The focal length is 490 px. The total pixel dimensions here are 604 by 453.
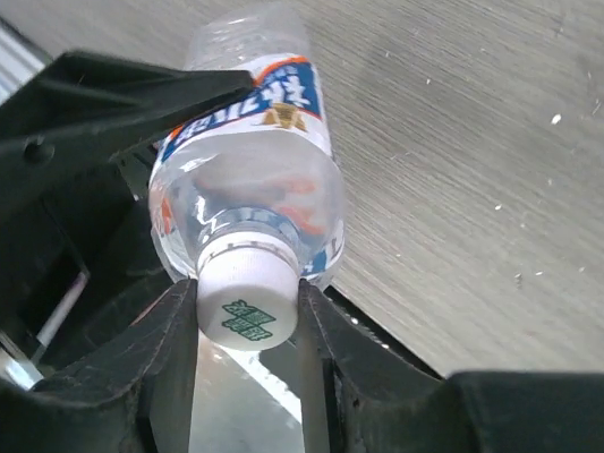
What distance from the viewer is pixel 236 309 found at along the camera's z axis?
0.131 metres

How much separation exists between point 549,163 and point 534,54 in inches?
2.56

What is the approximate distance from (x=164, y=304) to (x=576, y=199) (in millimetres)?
278

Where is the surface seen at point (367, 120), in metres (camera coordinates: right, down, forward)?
(0.046, -0.076, 0.362)

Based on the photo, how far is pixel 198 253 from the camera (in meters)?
0.148

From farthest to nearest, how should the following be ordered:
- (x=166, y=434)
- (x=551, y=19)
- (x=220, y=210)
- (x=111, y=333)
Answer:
1. (x=551, y=19)
2. (x=111, y=333)
3. (x=220, y=210)
4. (x=166, y=434)

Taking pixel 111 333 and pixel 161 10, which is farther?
pixel 161 10

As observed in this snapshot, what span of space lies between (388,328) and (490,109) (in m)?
0.178

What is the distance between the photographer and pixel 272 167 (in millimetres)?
147

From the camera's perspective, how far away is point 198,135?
15.3 cm

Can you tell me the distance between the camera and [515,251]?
0.333 m

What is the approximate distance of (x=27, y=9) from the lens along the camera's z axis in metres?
0.528

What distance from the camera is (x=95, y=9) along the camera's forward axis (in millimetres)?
473

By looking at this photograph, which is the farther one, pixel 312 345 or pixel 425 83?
pixel 425 83

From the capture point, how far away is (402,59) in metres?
0.340

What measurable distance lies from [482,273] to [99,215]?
254 millimetres

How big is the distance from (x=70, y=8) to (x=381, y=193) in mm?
381

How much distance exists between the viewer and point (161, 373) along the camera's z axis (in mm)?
88

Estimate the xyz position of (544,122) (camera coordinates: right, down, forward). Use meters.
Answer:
(0.144, -0.062, 0.308)

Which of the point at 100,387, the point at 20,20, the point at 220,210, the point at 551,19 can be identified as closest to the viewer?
the point at 100,387

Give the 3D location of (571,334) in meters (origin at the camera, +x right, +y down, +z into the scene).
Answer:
(0.171, 0.070, 0.327)

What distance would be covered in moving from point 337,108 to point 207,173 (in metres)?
0.242
